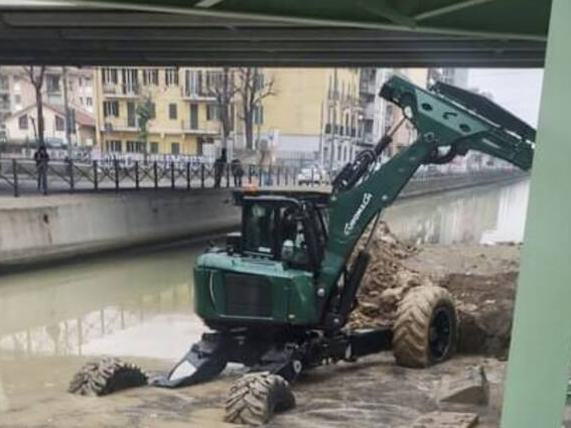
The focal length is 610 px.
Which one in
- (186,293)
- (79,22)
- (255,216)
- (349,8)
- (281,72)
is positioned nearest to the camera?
(255,216)

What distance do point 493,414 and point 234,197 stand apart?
12.1 feet

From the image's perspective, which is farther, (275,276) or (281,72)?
(281,72)

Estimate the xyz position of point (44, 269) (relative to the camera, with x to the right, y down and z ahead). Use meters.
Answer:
(-6.60, 1.52, 16.75)

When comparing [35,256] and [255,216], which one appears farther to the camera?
[35,256]

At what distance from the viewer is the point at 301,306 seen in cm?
713

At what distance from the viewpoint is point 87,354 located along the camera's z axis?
1003 cm

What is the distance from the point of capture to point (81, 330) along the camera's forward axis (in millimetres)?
11695

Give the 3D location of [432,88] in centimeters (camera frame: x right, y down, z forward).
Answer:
(187, -159, 782)

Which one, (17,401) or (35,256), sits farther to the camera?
(35,256)

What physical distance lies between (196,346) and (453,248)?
14396 millimetres

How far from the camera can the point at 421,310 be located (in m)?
7.79

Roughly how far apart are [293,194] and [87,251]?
1311cm

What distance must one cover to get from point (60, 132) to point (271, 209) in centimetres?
5702

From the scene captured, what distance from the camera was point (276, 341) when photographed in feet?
24.5

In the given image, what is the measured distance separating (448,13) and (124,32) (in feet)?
27.9

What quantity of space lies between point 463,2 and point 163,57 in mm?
12406

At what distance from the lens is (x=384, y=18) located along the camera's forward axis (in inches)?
344

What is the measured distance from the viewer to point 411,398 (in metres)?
7.10

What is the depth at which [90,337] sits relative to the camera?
11.2 meters

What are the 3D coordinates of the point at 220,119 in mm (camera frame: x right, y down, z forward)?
(-4888, -7143, 46449)

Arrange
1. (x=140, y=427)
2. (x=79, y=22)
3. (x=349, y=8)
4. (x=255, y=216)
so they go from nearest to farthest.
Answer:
(x=140, y=427) < (x=255, y=216) < (x=349, y=8) < (x=79, y=22)

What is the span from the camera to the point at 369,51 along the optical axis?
15.4 metres
